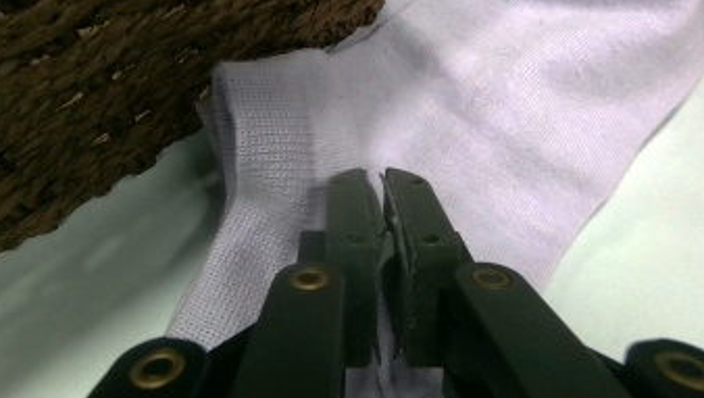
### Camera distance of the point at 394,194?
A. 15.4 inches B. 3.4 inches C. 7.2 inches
B

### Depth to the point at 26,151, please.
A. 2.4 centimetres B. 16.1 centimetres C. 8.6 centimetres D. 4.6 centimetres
C

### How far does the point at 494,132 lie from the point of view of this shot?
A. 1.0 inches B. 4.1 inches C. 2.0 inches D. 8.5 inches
B

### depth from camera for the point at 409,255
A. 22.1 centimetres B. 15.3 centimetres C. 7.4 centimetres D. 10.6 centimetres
C

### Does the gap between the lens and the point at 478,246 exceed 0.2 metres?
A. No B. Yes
A

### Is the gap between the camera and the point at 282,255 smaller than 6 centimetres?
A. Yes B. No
B

